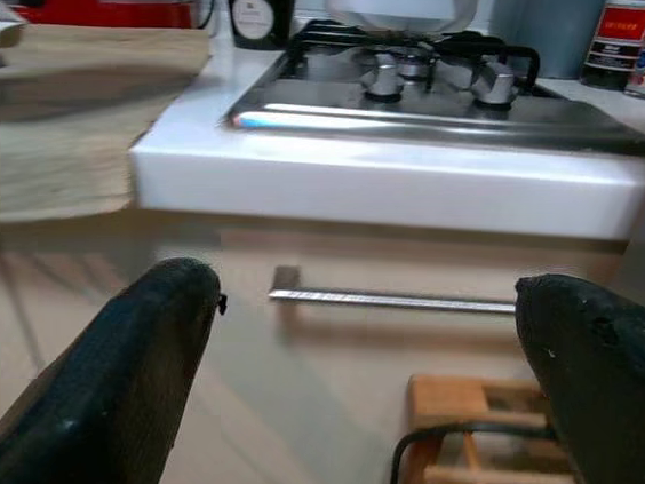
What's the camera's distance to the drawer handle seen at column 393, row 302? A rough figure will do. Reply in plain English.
Somewhere near 28 centimeters.
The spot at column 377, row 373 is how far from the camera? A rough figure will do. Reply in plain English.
Maybe 34 centimeters.
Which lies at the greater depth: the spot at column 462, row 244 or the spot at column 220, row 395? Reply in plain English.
It's the spot at column 220, row 395.
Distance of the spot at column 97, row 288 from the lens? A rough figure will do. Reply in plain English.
I'd say 32 centimeters.
